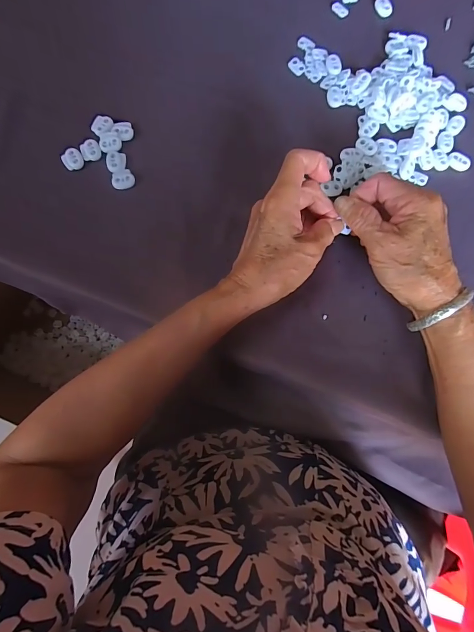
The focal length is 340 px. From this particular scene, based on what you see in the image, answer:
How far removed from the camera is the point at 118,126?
360mm

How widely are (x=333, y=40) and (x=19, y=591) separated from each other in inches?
21.37

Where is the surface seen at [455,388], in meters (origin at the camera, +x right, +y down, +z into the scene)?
(0.176, 0.059, 0.285)

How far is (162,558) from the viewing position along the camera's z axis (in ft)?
0.675

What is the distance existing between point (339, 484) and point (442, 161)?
1.101 feet

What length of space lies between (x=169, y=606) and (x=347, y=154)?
0.402 m

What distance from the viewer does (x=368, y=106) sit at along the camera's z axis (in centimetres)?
37.7

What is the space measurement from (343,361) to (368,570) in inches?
6.44

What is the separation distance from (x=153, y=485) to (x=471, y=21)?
1.991ft

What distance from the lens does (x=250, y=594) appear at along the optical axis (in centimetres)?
18.4

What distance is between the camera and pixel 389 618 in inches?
8.18

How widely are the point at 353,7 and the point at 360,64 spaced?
0.075 metres

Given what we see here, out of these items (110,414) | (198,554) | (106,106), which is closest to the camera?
(198,554)

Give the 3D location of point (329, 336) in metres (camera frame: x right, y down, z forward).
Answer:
(0.086, 0.020, 0.328)

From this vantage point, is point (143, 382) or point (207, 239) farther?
point (207, 239)

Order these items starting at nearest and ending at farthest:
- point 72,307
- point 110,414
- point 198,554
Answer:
point 198,554 < point 110,414 < point 72,307

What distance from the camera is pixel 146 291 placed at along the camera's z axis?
0.338 meters

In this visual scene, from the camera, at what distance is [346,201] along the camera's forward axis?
0.308 metres

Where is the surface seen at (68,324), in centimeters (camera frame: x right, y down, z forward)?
(-42.2, 2.2, 84.2)

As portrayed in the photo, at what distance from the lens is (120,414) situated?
261mm

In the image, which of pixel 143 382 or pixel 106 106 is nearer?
pixel 143 382

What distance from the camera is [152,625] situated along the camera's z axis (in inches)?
6.28

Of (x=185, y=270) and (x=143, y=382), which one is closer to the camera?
(x=143, y=382)
